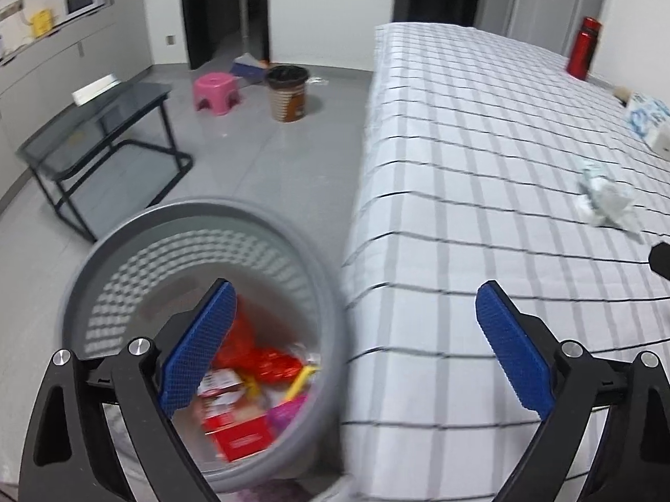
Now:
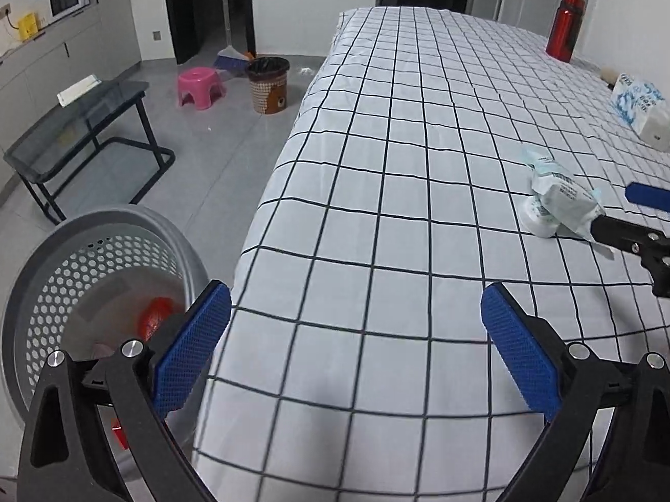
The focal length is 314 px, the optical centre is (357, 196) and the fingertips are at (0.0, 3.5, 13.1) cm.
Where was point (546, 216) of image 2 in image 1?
[596, 209]
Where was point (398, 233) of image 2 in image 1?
[497, 221]
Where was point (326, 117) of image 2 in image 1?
[410, 124]
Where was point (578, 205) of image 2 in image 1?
[618, 200]
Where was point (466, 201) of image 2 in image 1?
[538, 198]
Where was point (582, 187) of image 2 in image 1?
[619, 188]
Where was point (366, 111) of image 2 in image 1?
[441, 121]
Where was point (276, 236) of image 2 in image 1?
[407, 223]
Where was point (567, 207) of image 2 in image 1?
[611, 202]
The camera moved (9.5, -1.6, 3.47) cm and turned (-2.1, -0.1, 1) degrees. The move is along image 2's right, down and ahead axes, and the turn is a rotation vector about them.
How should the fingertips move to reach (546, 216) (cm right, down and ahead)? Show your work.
Match in image 1: (596, 209)
Lens distortion: too large to triangulate
Estimated depth ≈ 22.6 cm
Right of the camera ≈ 15.7 cm
Down from the camera ≈ 1.7 cm
Offset = (right, down, depth) − fingertips = (15.7, 1.7, 22.6) − (0.0, 3.5, 13.1) = (15.7, -1.8, 9.5) cm
Between the fingers? no
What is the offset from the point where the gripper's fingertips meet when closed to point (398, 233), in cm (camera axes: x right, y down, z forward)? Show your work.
Match in image 1: (497, 221)
Lens distortion: too large to triangulate
Estimated depth ≈ 22.3 cm
Right of the camera = (x − centre x) × depth / focal length = (398 − 357) × 22.3 / 314 = 2.9 cm
Down from the camera = (y − centre y) × depth / focal length = (233 − 196) × 22.3 / 314 = 2.6 cm
Offset = (right, down, depth) − fingertips = (2.9, 2.6, 22.3) − (0.0, 3.5, 13.1) = (2.9, -0.9, 9.2) cm
Between the fingers? no
